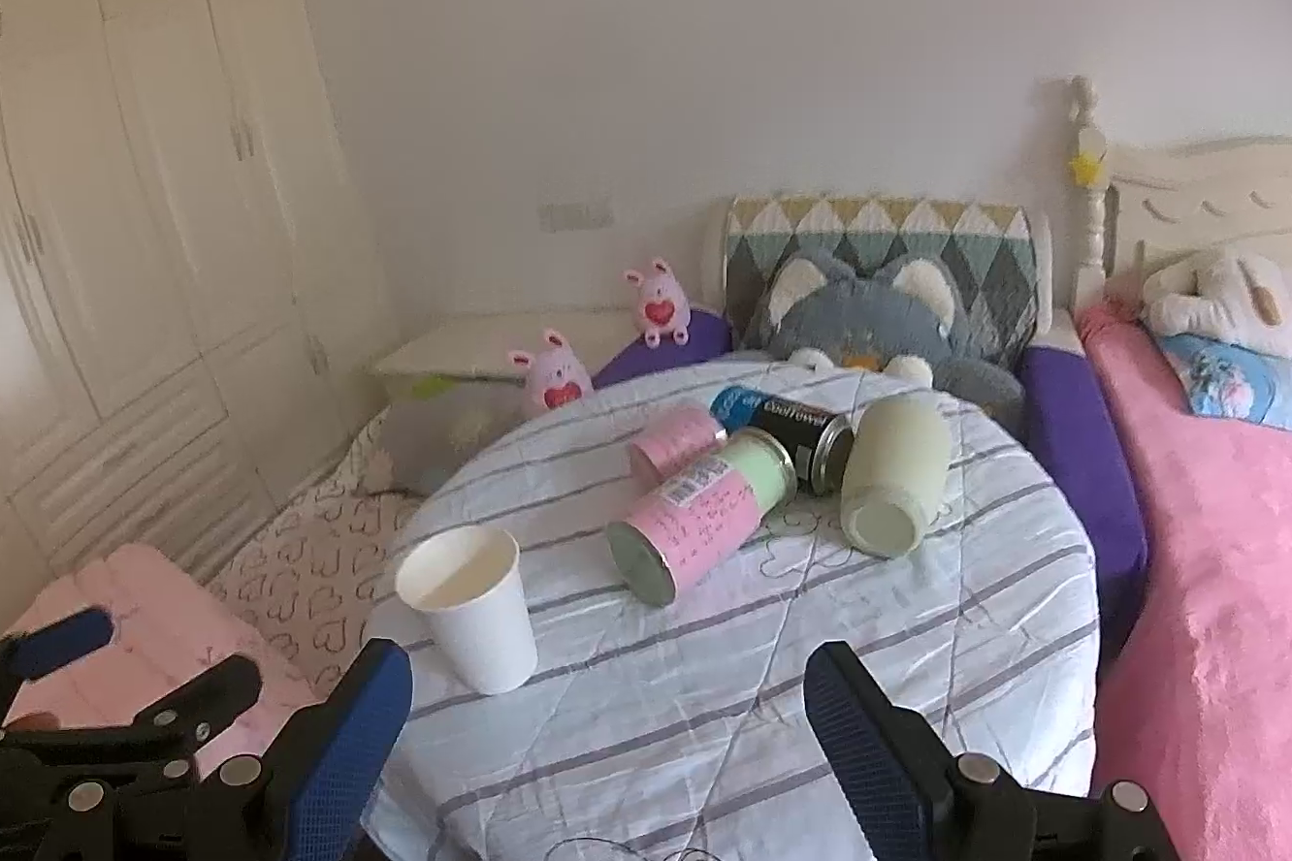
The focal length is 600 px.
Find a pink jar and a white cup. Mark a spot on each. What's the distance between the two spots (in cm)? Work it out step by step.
Pink jar: at (683, 434), depth ≈ 46.5 cm
White cup: at (462, 583), depth ≈ 33.5 cm
Difference across the image ≈ 17.3 cm
Depth difference = 46.5 - 33.5 = 13.0 cm
Total distance = sqrt(difference across the image^2 + depth difference^2) = sqrt(17.3^2 + 13.0^2) = 21.6 cm
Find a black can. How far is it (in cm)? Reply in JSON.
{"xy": [812, 434], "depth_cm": 42.1}
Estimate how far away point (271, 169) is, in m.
1.585
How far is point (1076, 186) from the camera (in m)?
0.815
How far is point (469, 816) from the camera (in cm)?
29.3
